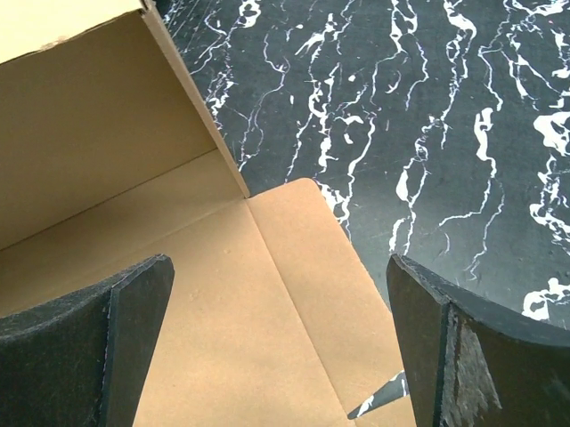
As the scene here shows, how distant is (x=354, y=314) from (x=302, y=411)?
2.86 inches

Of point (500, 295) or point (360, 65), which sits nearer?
point (500, 295)

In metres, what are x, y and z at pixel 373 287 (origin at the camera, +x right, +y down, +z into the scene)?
(0.064, 0.054, 0.276)

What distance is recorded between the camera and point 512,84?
0.326 meters

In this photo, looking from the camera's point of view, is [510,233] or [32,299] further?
[32,299]

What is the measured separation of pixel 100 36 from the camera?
7.64 inches

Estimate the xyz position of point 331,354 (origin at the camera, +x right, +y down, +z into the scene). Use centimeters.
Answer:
(3.2, 9.7, 26.2)

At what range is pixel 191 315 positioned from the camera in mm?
290

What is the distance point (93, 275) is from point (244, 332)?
0.137 metres

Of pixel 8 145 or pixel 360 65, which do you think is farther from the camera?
pixel 360 65

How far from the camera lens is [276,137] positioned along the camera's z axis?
34.5 centimetres

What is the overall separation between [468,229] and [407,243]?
0.150 ft

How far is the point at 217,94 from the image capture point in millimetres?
377

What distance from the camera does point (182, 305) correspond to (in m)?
0.294

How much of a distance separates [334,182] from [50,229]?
0.825ft

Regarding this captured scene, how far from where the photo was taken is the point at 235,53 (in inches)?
15.60

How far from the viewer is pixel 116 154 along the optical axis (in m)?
0.292

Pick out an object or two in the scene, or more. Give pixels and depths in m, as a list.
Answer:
- box [52, 133]: 0.243 m
